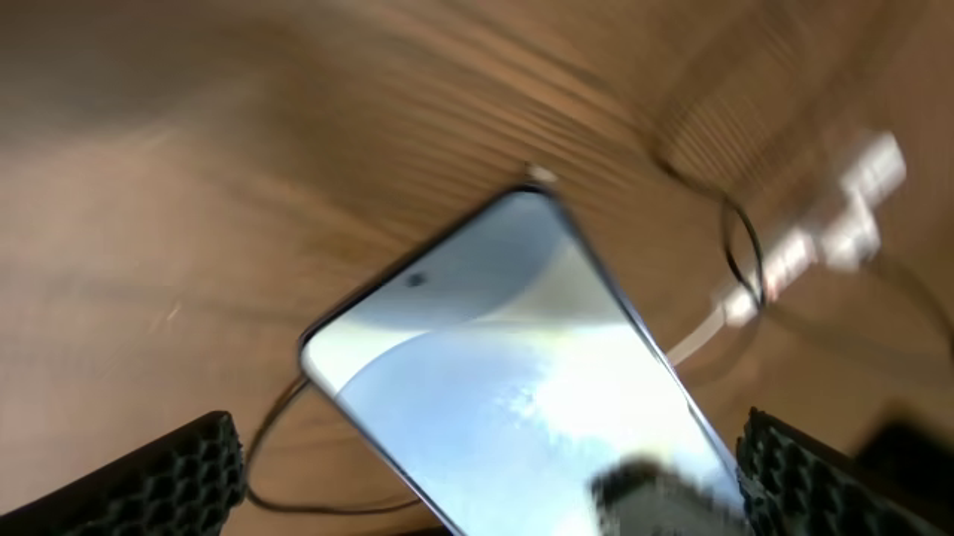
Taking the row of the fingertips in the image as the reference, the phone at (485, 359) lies above it.
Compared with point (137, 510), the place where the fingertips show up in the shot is higher.
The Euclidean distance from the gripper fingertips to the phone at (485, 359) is 2.5 cm.
